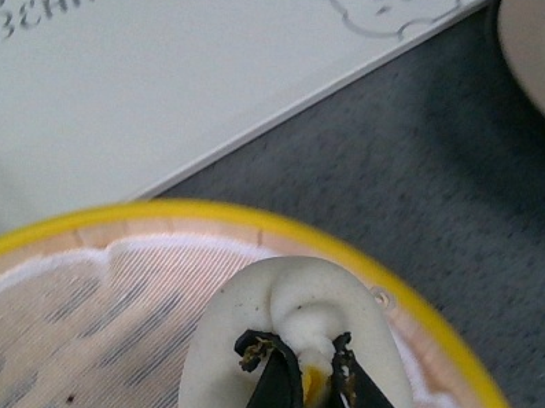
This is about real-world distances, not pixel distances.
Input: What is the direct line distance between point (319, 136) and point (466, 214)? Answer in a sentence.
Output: The distance is about 0.087 m.
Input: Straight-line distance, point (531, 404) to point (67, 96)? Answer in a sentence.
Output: My estimate is 0.285 m.
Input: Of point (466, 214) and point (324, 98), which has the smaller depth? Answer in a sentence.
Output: I'd say point (466, 214).
